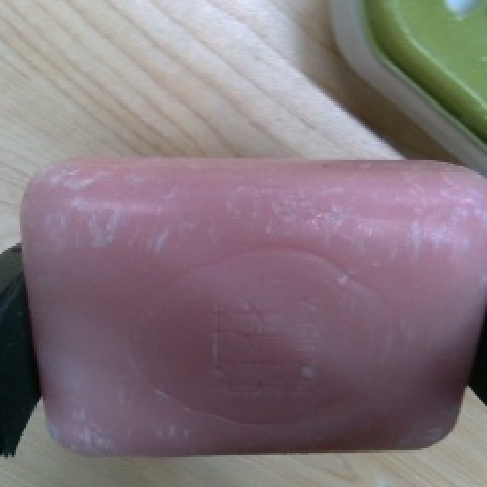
(1) With the gripper opened to 10 cm, will the pink soap fit between the fingers?
1) No
2) Yes
Solution: 2
(2) Check the length of the pink soap.
1) 10 cm
2) 5 cm
3) 7 cm
Solution: 3
(3) The pink soap is how far from the camera?
1) 14 cm
2) 6 cm
3) 3 cm
Solution: 2
